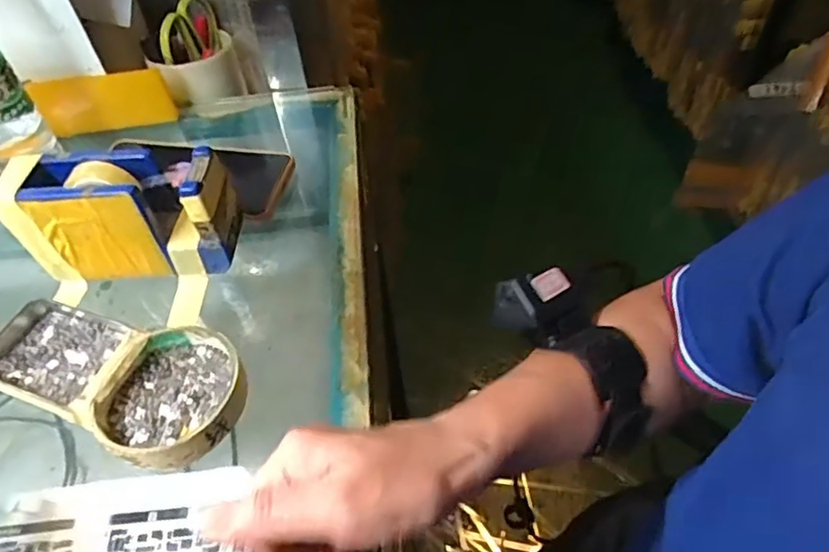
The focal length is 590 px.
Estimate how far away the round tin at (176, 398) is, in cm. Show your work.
Endpoints: (90, 398), (247, 398)
Physical size ≈ 9.1 cm
Apparent size = 247 − 90 = 157 px
Distance from the camera = focal length × physical size / apparent size = 590 × 9.1 / 157 = 34.2 cm
